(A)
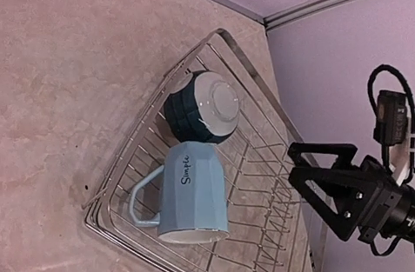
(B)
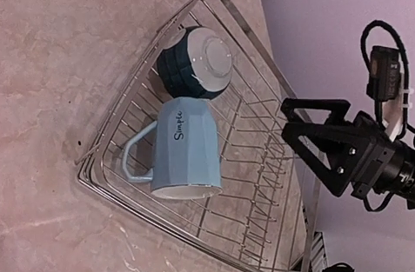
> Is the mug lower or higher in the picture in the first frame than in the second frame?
Lower.
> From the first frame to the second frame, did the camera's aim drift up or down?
Down.
